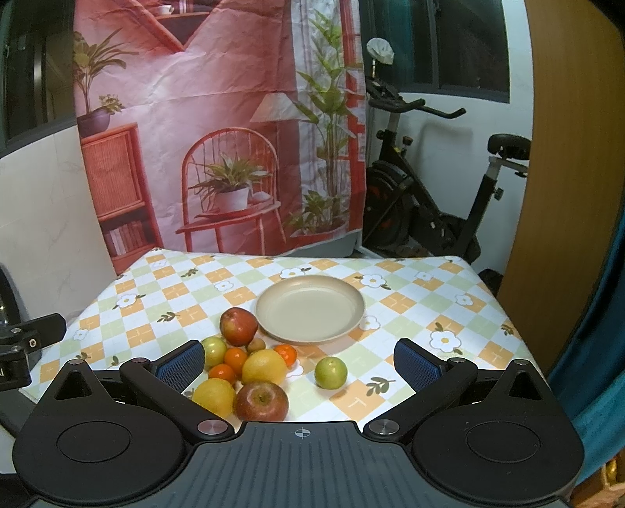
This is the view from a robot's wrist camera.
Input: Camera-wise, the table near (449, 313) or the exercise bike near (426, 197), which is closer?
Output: table
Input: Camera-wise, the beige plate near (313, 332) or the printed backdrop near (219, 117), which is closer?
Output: beige plate
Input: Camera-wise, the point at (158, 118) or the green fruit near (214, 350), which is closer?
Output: green fruit near (214, 350)
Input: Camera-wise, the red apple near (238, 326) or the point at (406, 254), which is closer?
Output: red apple near (238, 326)
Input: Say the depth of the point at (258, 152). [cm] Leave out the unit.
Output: 108.4
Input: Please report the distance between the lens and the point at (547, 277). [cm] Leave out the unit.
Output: 63.1
